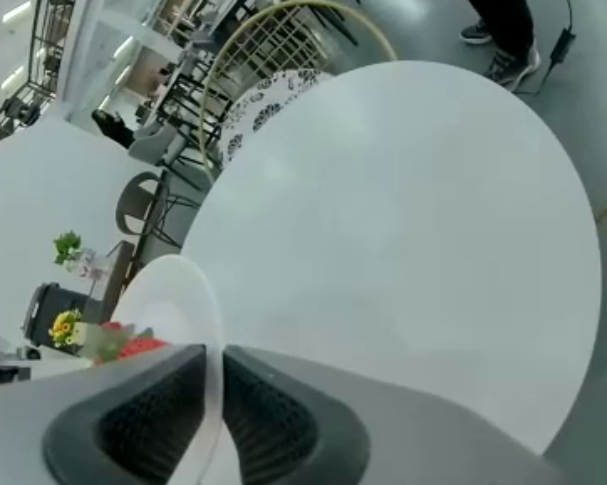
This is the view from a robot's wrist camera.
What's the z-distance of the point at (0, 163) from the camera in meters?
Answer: Approximately 1.50 metres
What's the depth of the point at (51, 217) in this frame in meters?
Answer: Approximately 1.91 metres
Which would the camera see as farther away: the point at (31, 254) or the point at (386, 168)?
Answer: The point at (31, 254)
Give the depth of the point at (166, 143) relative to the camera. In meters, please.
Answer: Approximately 1.72 metres
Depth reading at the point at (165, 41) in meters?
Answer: Approximately 3.03 metres
